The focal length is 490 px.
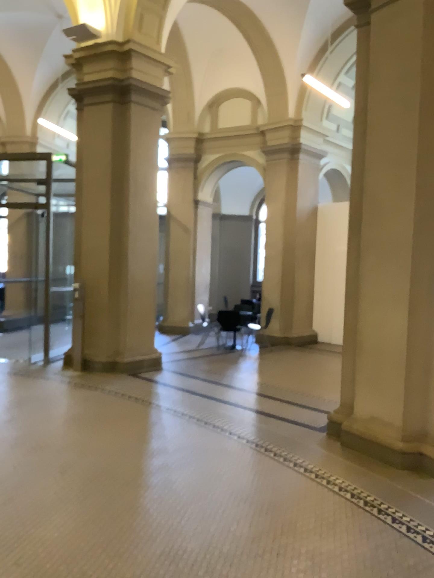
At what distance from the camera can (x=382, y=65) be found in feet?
13.8

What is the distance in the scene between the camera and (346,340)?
14.7ft

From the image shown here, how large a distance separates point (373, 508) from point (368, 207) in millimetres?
2442

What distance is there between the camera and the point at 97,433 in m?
4.52

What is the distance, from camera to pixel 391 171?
412cm

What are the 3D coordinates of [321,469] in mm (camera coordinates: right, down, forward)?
(836, 1493, 3896)

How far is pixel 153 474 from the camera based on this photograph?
370 cm

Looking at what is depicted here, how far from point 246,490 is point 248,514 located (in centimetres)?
35

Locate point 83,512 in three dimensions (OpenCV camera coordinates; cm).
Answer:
(-84, 147, 311)

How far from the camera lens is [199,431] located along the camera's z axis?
4.69 meters

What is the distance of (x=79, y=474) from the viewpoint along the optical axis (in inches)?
145

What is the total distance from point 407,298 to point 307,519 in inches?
72.8

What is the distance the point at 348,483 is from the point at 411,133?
280 centimetres

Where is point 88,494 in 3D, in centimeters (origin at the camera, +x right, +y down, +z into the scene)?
(-88, 146, 335)

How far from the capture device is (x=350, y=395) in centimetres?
449

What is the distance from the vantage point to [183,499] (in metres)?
3.33
